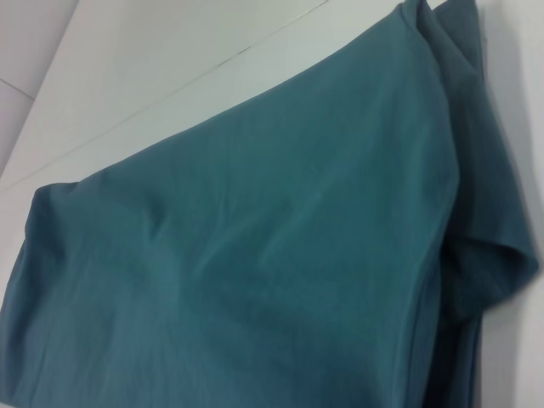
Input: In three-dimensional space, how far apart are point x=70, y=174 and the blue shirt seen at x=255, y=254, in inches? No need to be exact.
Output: About 16 inches.
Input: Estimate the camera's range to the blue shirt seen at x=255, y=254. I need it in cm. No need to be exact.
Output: About 31 centimetres.
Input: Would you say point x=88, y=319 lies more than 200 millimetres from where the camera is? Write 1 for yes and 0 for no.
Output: 1
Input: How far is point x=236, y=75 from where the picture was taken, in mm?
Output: About 444 millimetres.
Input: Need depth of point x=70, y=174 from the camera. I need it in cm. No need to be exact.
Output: About 62 centimetres.
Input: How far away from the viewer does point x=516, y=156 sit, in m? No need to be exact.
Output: About 0.22 metres.
